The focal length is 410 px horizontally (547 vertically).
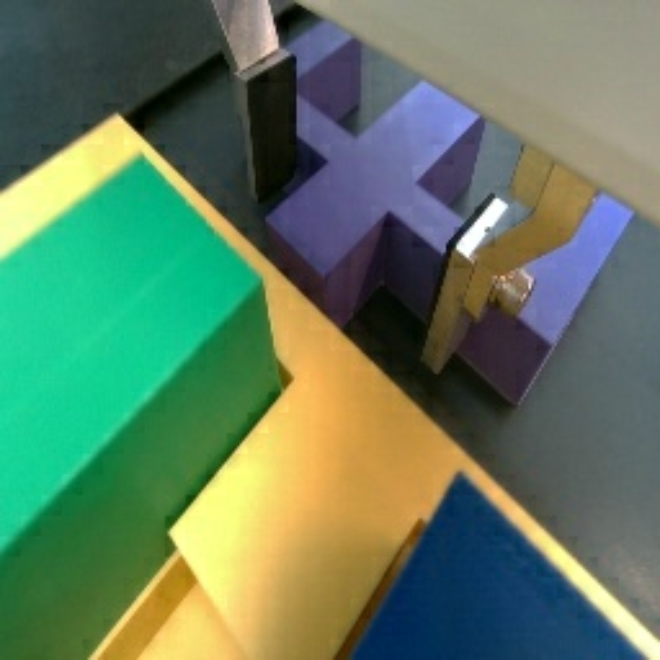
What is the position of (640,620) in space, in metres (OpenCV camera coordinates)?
(0.090, 0.061, 0.113)

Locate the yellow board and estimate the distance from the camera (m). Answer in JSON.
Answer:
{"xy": [310, 491], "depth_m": 0.078}

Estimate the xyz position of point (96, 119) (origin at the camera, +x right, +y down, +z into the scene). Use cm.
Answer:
(-11.6, -8.3, 20.6)

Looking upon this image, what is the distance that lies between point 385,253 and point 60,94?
0.564 ft

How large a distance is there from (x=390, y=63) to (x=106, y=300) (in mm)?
228

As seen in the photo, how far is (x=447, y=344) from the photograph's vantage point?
11.9 cm

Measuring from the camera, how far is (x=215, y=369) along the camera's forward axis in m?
0.065

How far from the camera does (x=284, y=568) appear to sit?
2.82 inches

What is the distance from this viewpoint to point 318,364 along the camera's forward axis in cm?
9.0

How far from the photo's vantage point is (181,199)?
0.241 ft

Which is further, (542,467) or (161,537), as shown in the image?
(542,467)

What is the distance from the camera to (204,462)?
0.250ft

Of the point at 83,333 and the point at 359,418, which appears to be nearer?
the point at 83,333

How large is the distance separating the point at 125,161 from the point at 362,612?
115mm

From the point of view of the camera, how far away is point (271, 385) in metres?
0.083

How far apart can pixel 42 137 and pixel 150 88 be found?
5.7cm

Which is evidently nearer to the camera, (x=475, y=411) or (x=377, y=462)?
(x=377, y=462)

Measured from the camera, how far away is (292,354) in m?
0.091
